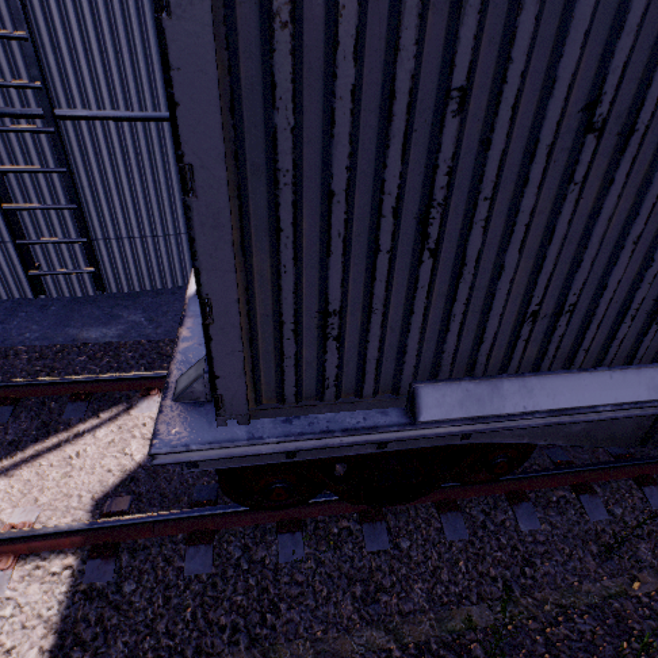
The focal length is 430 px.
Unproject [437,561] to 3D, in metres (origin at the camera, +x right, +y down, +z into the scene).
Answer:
(0.99, 2.11, 3.73)

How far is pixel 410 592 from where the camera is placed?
3.53 metres

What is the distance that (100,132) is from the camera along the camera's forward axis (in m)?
6.81

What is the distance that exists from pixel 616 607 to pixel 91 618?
432 cm

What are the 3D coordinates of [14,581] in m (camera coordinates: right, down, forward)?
(-2.50, 2.02, 3.51)

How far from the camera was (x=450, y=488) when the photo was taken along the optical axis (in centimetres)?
418

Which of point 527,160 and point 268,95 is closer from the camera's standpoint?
point 268,95

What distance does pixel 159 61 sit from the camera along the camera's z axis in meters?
6.66

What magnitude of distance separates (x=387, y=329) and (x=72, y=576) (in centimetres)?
326

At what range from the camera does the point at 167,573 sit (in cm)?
359

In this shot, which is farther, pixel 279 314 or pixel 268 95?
pixel 279 314

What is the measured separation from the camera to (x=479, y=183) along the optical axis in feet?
7.94

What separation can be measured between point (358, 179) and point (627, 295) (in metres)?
2.19

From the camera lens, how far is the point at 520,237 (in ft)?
8.63

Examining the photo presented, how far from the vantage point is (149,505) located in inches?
162

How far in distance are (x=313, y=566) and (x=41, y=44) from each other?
23.7 ft

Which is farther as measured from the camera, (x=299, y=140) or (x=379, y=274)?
(x=379, y=274)

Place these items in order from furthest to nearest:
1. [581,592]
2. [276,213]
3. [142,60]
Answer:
1. [142,60]
2. [581,592]
3. [276,213]

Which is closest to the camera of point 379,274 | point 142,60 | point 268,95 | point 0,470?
point 268,95

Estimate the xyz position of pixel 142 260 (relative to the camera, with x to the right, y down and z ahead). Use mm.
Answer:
(-3220, -1163, 7906)

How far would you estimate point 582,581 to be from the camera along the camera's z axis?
11.9 ft

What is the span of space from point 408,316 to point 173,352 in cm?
206

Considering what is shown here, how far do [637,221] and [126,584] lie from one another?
462cm
